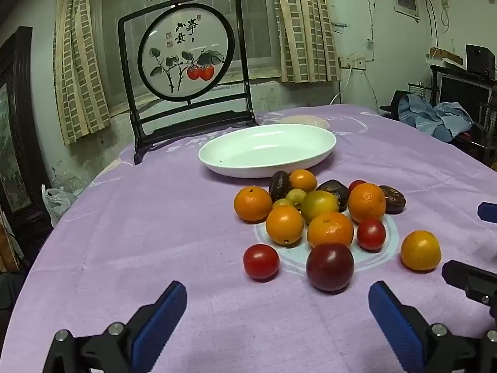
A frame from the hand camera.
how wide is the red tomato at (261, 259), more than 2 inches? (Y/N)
N.
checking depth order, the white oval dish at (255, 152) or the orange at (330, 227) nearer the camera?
The nearer one is the orange.
